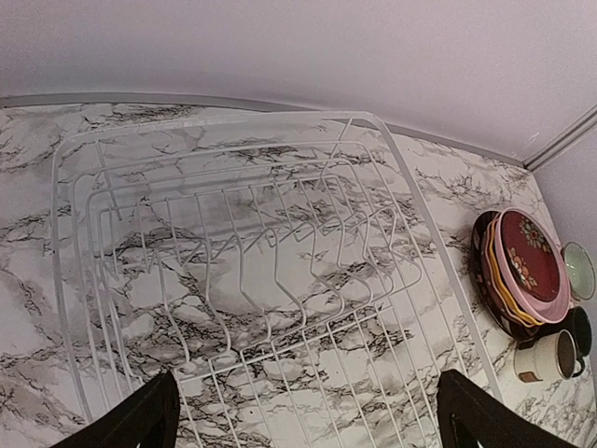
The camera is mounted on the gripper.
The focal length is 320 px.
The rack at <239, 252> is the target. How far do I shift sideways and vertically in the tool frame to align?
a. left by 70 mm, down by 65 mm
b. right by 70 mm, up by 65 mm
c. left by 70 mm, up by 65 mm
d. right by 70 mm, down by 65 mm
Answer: a. left by 70 mm, down by 65 mm
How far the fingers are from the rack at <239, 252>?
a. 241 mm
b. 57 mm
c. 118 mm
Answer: a. 241 mm
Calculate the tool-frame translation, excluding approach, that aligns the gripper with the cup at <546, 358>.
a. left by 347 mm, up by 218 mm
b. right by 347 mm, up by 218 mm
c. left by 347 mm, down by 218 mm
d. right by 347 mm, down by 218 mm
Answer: d. right by 347 mm, down by 218 mm
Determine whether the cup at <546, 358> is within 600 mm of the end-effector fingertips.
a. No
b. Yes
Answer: b. Yes
